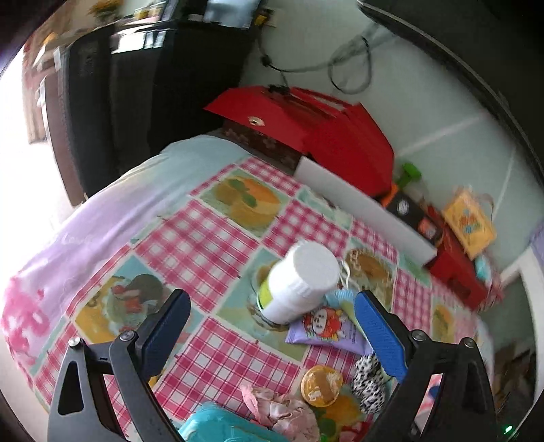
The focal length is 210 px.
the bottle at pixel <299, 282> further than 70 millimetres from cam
yes
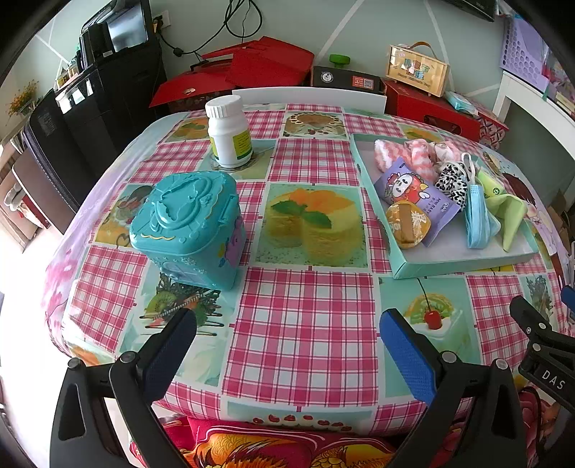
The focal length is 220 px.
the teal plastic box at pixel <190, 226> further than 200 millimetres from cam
no
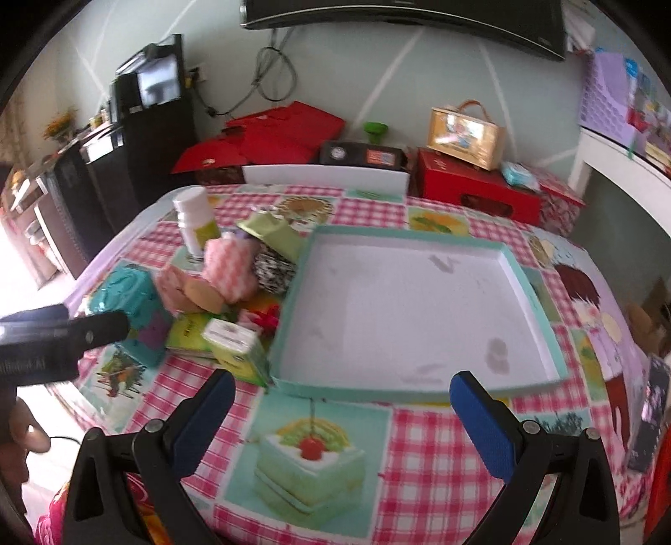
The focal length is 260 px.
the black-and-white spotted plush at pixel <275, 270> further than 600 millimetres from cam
no
